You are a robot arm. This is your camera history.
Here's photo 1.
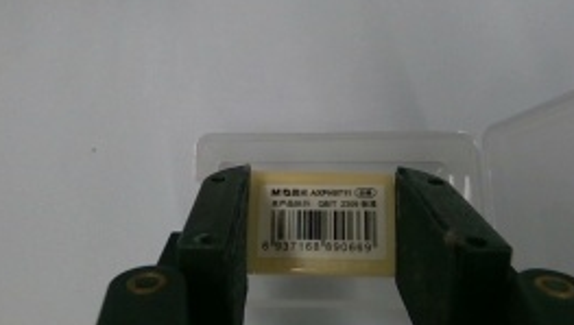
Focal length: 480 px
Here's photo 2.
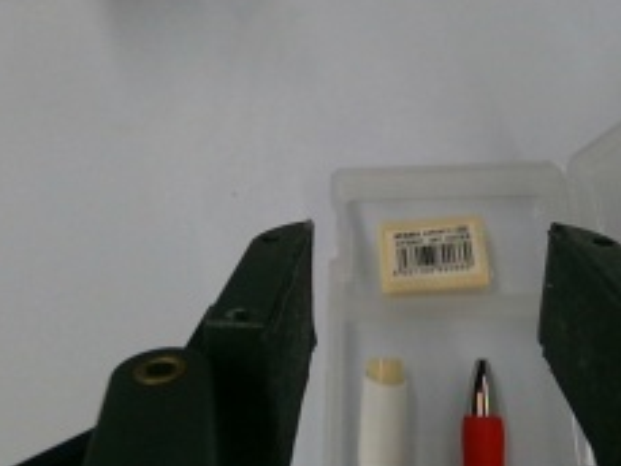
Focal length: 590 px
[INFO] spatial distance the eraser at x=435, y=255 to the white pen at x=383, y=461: 61 millimetres
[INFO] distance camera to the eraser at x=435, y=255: 173 millimetres
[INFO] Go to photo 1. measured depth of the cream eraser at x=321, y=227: 88 millimetres
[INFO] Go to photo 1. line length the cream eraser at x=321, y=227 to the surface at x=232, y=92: 74 millimetres
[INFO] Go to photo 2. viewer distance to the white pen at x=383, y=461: 167 millimetres
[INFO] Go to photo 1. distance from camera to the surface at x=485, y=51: 150 millimetres
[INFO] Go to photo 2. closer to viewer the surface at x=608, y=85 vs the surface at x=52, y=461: The surface at x=52, y=461
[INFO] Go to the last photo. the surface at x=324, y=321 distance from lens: 187 millimetres
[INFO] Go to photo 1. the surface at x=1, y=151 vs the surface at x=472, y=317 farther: The surface at x=1, y=151
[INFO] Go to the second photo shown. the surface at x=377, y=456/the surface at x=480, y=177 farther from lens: The surface at x=480, y=177
